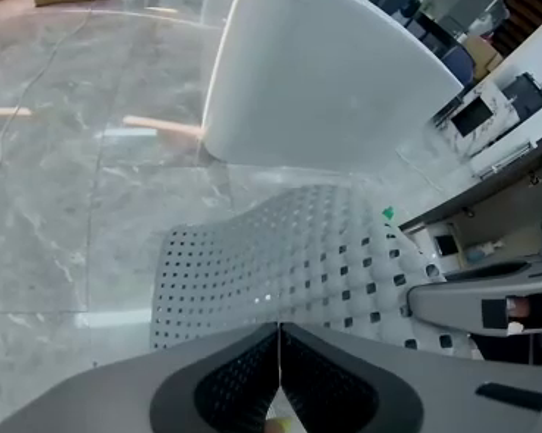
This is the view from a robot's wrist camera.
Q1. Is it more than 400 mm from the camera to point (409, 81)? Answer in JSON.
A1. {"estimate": true}

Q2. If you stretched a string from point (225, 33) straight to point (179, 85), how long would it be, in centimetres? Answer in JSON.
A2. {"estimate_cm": 45.4}

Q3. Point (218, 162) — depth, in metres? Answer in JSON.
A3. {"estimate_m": 0.723}

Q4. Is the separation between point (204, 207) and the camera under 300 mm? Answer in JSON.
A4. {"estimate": false}

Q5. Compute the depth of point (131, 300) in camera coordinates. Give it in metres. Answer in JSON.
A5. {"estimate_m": 0.459}

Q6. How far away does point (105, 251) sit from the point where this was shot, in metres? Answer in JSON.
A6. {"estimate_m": 0.477}

